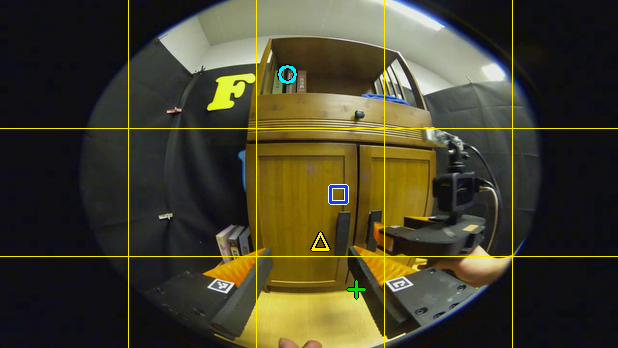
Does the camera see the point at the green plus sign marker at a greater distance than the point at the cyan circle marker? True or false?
false
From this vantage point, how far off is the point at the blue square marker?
about 39 cm
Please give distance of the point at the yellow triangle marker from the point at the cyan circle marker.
about 78 cm
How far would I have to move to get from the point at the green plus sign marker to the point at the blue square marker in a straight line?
about 49 cm
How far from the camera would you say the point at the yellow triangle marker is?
about 39 cm
